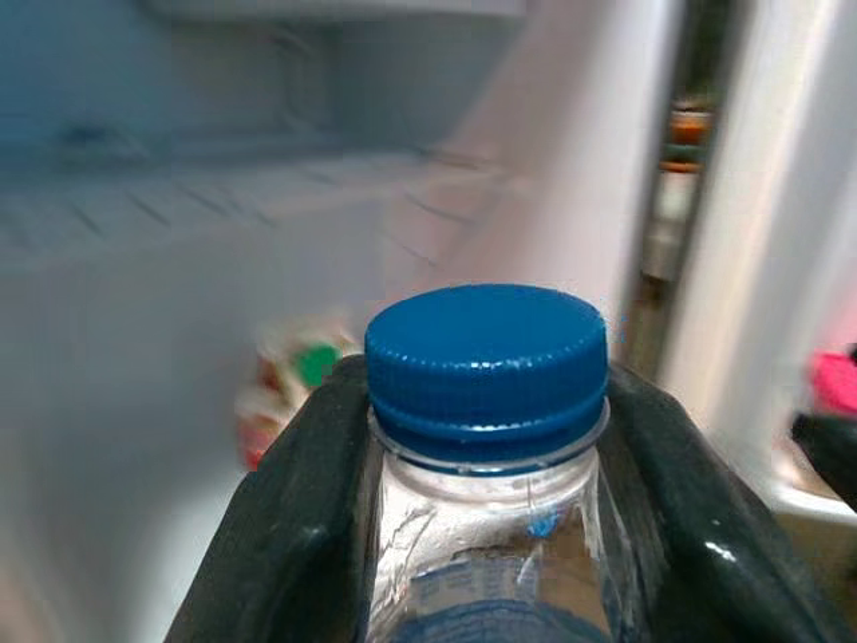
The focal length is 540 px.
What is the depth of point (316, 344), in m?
0.339
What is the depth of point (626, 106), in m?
0.320
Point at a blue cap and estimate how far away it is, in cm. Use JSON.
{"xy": [485, 356], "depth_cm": 6.1}
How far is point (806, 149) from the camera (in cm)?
26.1
